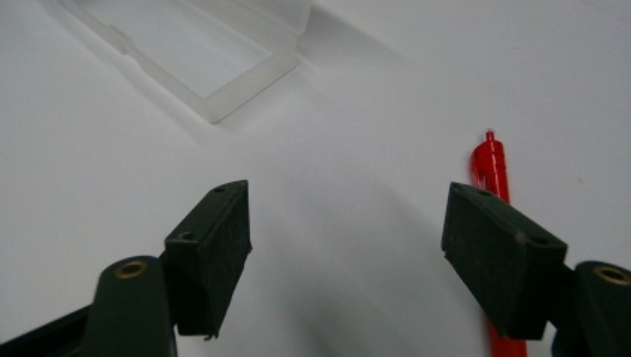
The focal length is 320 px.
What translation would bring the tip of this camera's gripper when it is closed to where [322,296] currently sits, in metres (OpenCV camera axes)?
(-0.006, 0.042, 0.020)

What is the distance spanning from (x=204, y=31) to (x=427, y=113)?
0.161 metres

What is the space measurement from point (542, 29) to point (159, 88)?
10.54 inches

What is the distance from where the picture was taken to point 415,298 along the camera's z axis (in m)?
0.132

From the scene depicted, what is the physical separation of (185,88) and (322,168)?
0.092 m

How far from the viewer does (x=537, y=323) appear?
0.229ft

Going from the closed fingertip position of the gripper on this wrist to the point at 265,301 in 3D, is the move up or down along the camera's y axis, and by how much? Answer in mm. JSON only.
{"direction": "down", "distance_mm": 43}

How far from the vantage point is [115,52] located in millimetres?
213

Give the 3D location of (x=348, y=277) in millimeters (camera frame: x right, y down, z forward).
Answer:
(14, 42, 136)

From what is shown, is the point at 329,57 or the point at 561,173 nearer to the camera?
the point at 561,173

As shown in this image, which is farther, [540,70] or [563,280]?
[540,70]

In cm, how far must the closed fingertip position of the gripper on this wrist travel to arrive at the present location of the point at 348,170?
5.5

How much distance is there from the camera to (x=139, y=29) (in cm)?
22.6

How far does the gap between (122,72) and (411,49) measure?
0.617 feet

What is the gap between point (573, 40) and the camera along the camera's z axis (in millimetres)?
227

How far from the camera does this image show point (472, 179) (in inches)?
6.45

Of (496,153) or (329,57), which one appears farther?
(329,57)

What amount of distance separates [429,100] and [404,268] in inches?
4.14

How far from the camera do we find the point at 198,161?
0.548 ft

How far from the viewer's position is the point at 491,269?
76 millimetres

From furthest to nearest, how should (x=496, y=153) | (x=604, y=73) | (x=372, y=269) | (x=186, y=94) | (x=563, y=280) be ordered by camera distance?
1. (x=604, y=73)
2. (x=186, y=94)
3. (x=496, y=153)
4. (x=372, y=269)
5. (x=563, y=280)

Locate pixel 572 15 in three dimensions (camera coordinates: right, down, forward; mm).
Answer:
(195, -123, 243)

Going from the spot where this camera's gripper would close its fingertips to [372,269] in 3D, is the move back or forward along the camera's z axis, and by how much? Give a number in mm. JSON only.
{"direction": "forward", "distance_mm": 26}

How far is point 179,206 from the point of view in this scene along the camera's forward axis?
0.503 feet

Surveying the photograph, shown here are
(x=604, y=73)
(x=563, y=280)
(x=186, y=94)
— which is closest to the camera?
(x=563, y=280)

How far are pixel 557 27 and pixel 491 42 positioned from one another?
5.8 centimetres

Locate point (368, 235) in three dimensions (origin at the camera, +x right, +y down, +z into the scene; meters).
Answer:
(0.024, 0.026, 0.147)
